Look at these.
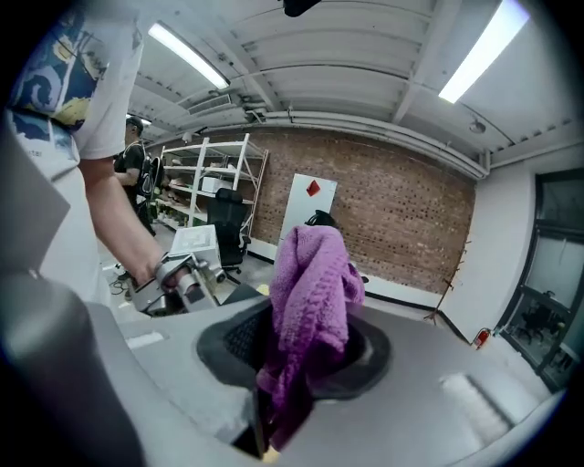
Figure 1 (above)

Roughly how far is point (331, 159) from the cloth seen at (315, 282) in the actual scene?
Approximately 2.25 metres.

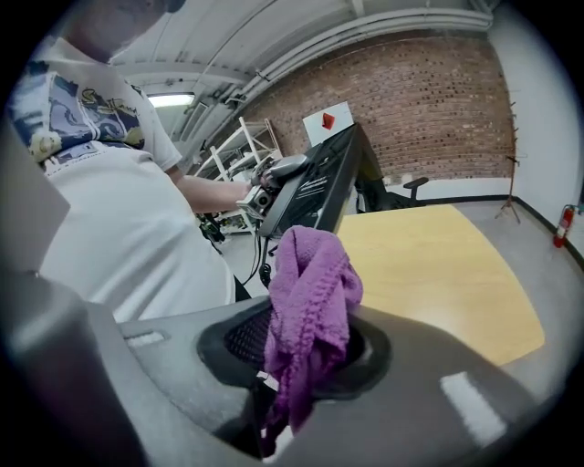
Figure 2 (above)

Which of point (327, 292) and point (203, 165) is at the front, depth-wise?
Closer: point (327, 292)

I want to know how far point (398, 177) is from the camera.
Its depth is about 1.61 metres.

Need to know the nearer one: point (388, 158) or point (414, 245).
The closer one is point (414, 245).

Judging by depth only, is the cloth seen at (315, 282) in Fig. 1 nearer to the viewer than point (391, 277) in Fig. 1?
yep

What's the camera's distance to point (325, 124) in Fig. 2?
Approximately 1.20 metres.

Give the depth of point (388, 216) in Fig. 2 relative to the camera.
About 0.51 metres.

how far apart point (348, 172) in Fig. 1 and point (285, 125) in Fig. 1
That's roughly 1.32 metres.

